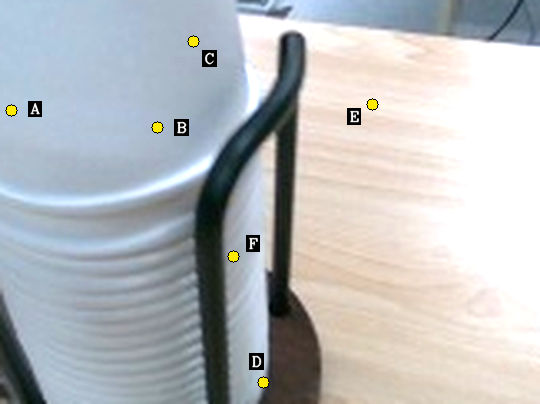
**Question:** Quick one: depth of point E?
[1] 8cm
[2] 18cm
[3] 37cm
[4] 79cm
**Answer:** [3] 37cm

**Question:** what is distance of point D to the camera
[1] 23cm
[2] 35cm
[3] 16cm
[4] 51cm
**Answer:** [1] 23cm

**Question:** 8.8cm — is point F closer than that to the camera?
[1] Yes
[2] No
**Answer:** [2] No

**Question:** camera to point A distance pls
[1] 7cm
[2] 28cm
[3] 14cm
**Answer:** [3] 14cm

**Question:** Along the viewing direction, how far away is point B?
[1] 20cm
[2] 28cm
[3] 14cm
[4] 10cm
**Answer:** [3] 14cm

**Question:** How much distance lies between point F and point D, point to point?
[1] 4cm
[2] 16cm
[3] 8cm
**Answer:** [3] 8cm

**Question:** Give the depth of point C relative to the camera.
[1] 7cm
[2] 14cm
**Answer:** [2] 14cm

